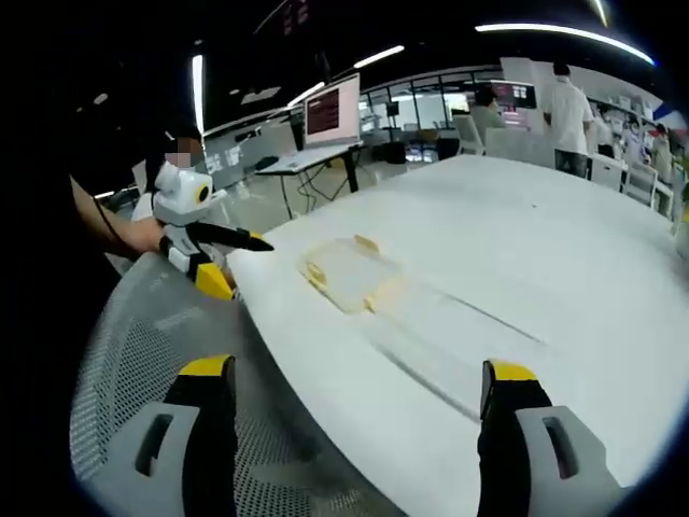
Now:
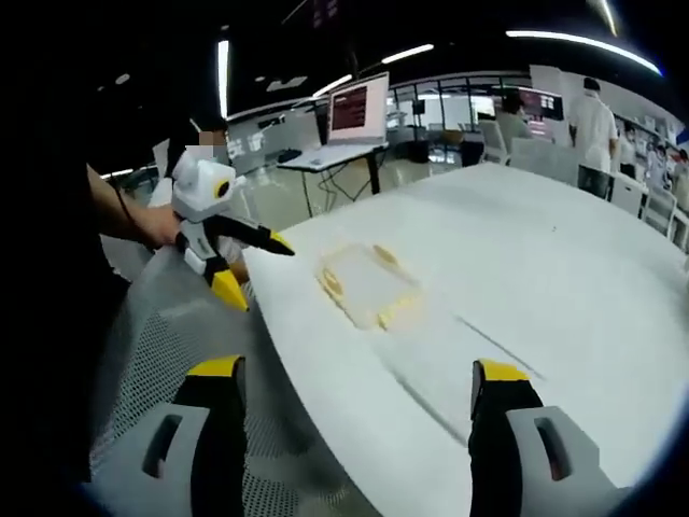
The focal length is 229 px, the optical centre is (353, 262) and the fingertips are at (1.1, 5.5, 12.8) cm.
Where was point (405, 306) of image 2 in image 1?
[391, 289]
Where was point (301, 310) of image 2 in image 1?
[287, 303]
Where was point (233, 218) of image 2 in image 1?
[213, 223]
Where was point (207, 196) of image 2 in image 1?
[188, 201]
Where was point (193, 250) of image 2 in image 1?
[177, 248]
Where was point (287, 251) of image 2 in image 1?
[268, 247]
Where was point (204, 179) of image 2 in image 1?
[184, 185]
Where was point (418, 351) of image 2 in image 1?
[409, 330]
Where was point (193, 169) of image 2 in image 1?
[174, 178]
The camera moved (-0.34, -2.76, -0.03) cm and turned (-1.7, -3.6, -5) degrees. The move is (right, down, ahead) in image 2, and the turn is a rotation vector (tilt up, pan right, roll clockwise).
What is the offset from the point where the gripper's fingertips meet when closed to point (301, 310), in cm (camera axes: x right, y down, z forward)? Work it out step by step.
Match in image 1: (287, 303)
Lens distortion: small
Corrected for the turn = (287, 303) rotated by (1.7, 3.6, 5) degrees = (300, 290)
Shift in y = 290 - 310 = -20 px
Pixels from centre = 290 - 262 = 28 px
Depth = (focal length * move down - pixels from centre * move ahead) / shift = (229 * (-2.76) - 28 * (-0.03)) / (-20) = (-632.04 - (-0.84)) / (-20) = -631.2 / (-20) = 31.6 cm
Right of the camera ≈ -7.4 cm
Down from the camera ≈ 6.9 cm
From the fingertips = (right, down, depth) - fingertips = (-7.4, 6.9, 31.6) - (1.1, 5.5, 12.8) = (-8.5, 1.4, 18.8) cm
Between the fingers? no
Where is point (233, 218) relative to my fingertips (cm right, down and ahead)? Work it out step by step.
Match in image 1: (213, 223)
Lens distortion: too large to triangulate
Depth ≈ 28.5 cm
Right of the camera ≈ -16.9 cm
Down from the camera ≈ -6.2 cm
From the fingertips = (right, down, depth) - fingertips = (-16.9, -6.2, 28.5) - (1.1, 5.5, 12.8) = (-18.0, -11.7, 15.7) cm
Between the fingers? no
